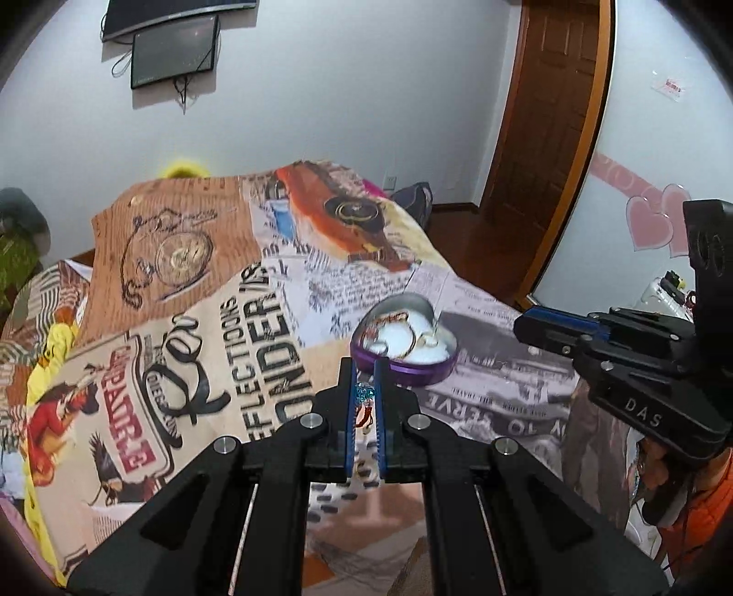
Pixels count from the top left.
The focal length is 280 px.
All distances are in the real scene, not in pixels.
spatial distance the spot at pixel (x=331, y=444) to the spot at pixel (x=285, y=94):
1455 mm
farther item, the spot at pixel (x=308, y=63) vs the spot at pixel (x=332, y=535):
the spot at pixel (x=308, y=63)
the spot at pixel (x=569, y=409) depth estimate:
199 mm
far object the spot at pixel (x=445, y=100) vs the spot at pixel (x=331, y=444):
the spot at pixel (x=445, y=100)
